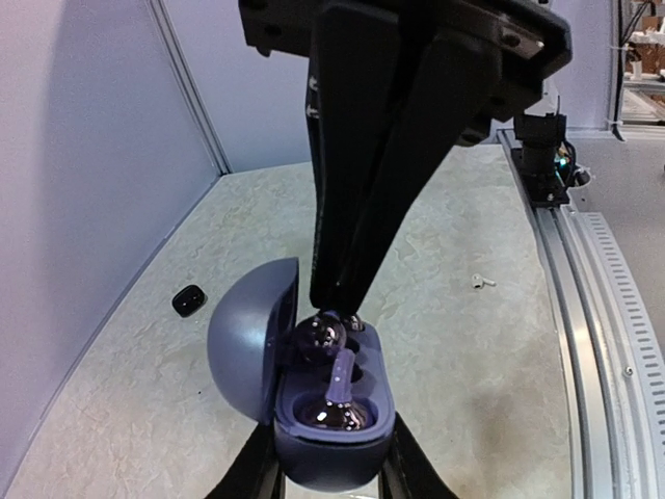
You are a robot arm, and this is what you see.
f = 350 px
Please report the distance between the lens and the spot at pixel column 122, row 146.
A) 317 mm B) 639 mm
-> B
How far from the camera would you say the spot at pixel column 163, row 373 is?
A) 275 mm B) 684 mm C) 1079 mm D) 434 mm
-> D
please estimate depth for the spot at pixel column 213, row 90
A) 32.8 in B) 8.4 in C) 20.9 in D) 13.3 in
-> A
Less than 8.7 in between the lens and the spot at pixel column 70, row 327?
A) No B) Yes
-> A
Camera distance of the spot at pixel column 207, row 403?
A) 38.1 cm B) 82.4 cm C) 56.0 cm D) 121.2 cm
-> A
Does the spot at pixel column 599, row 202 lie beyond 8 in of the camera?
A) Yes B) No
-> A
